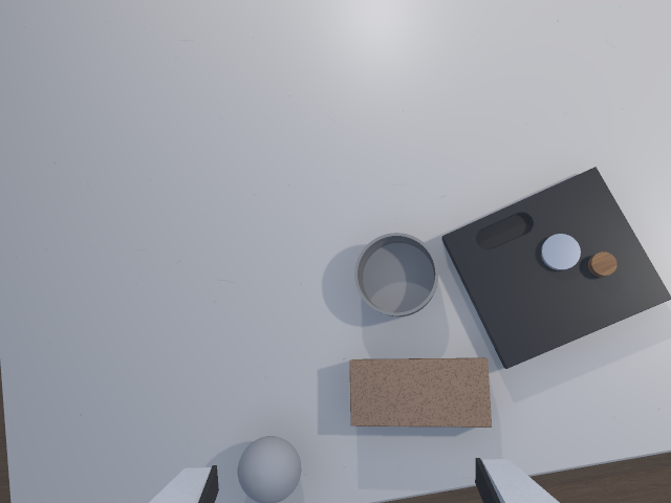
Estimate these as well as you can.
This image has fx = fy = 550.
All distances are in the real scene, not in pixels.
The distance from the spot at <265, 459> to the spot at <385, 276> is 19.7 cm.
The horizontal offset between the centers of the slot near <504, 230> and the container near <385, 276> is 10.6 cm.
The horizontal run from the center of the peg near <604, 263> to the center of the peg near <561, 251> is 3.5 cm.
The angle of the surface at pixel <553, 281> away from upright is 90°.
